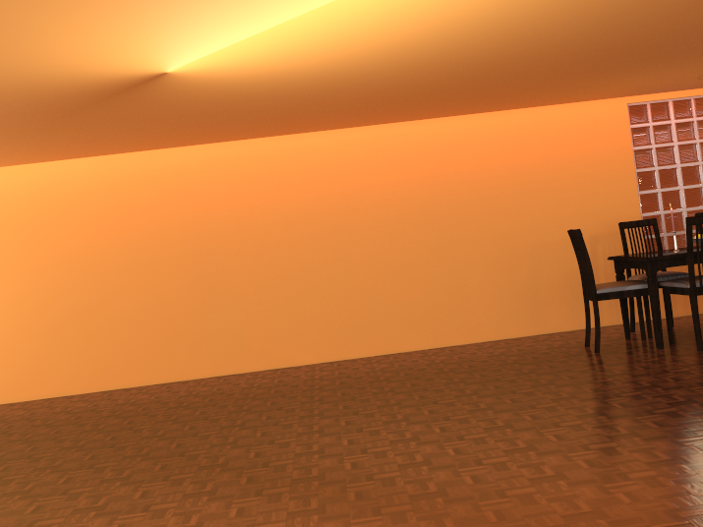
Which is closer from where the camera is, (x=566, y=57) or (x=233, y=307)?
(x=566, y=57)

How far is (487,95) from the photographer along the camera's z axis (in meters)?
5.49

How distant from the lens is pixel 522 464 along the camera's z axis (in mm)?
3252

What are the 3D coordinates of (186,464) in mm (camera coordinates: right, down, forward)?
(-732, 891, 3940)

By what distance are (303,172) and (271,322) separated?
1.18 metres

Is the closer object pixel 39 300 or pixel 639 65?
pixel 639 65

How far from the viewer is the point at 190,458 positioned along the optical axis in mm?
4046

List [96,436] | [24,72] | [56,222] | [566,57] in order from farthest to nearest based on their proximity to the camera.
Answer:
[56,222]
[96,436]
[566,57]
[24,72]

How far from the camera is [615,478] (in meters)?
2.94

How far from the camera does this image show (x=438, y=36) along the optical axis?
3649 millimetres

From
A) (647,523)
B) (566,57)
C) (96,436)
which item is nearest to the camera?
(647,523)

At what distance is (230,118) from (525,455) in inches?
110

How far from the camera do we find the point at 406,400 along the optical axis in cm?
478

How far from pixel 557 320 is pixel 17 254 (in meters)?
4.16

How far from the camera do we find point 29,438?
16.7 feet

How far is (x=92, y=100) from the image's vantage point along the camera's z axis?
418cm

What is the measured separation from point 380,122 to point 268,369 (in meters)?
2.07

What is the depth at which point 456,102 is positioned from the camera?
564 cm

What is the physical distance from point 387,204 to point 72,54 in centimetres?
373

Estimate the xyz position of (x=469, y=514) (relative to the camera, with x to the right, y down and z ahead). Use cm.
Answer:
(37, 79, 277)

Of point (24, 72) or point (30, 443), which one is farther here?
point (30, 443)

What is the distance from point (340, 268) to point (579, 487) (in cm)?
397

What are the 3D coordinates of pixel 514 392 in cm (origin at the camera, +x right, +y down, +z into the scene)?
(86, 68, 462)
